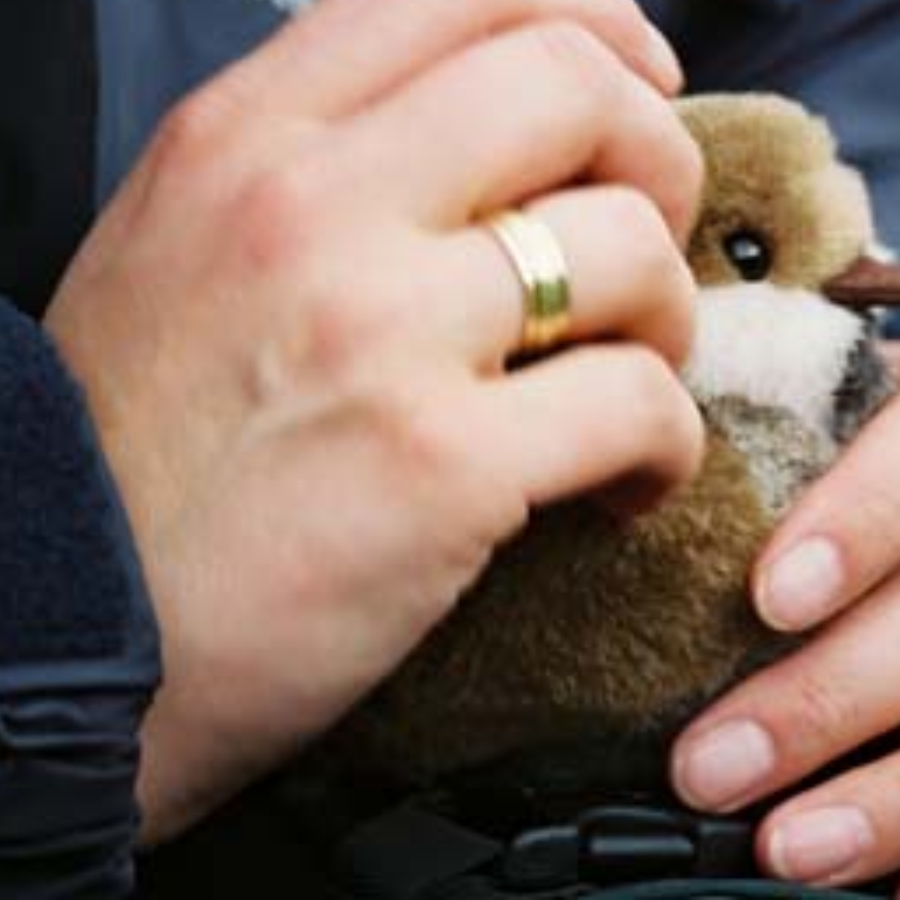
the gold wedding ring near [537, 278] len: 2.2 centimeters
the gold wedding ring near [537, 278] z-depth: 73.4 centimeters
